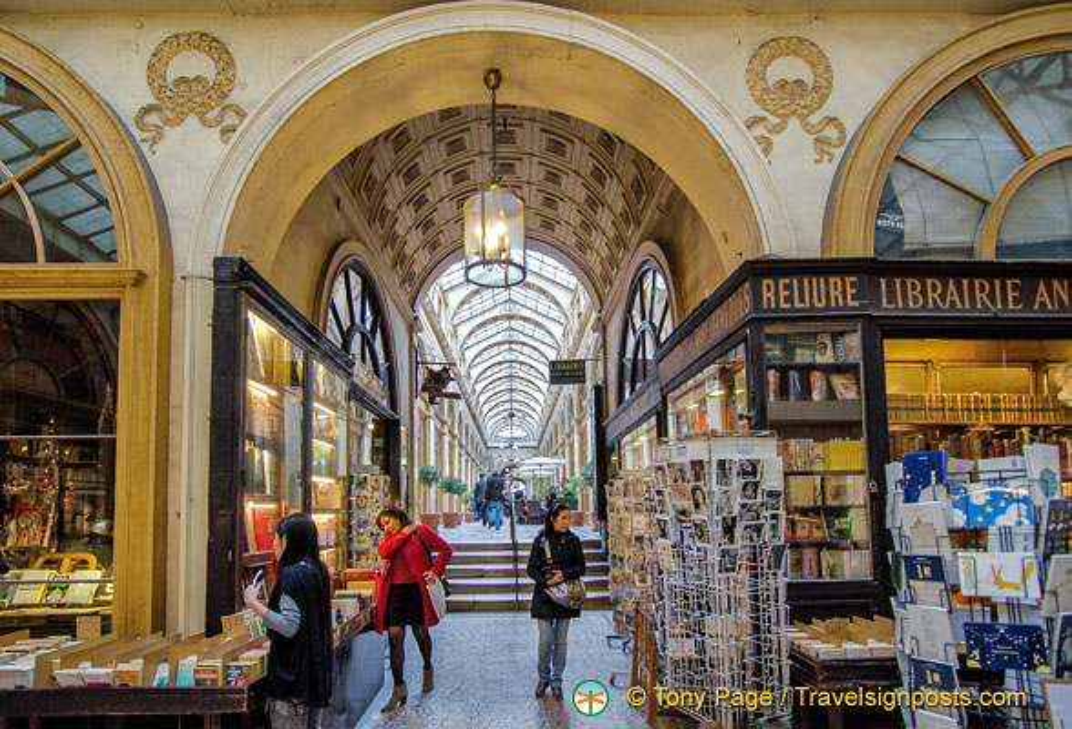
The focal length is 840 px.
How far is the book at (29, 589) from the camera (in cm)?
596.5
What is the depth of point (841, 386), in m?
6.438
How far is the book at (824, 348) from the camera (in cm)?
650.8
